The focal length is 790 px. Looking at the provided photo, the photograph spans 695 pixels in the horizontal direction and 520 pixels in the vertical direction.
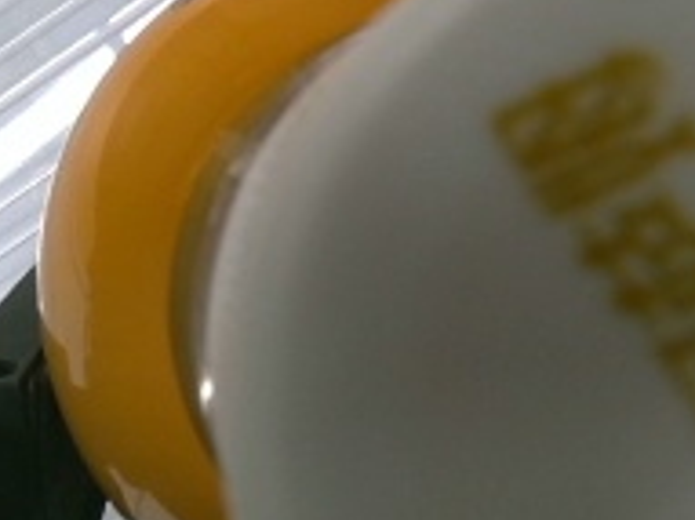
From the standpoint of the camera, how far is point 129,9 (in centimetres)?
20.1

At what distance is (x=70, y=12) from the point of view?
0.651 ft

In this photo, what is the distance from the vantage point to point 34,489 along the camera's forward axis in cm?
8.3

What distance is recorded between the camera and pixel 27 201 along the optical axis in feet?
0.663

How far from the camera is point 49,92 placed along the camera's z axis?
200 millimetres
